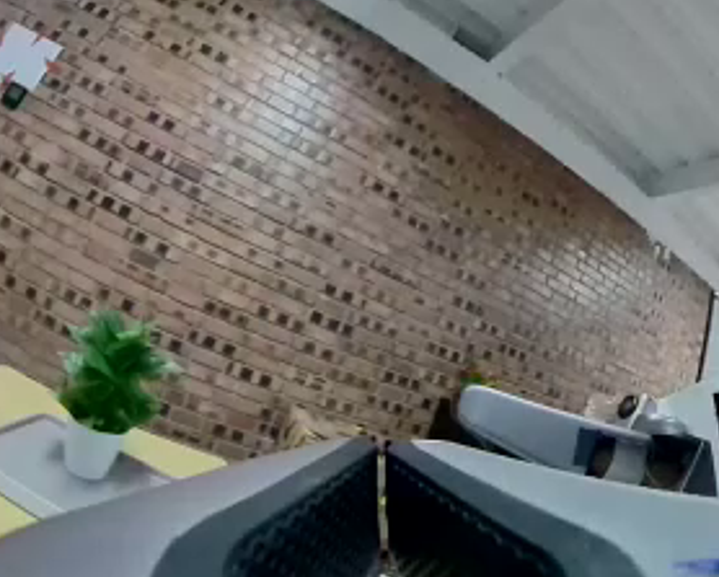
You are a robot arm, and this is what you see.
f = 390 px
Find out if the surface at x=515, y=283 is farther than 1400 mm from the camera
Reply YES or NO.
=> YES
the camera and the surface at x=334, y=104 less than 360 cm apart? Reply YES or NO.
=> YES
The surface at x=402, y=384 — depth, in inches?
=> About 69.3 in
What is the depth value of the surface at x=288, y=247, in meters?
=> About 1.543 m
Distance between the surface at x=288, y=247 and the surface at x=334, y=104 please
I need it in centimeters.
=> About 63.1 cm
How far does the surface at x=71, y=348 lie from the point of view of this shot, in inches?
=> About 51.4 in
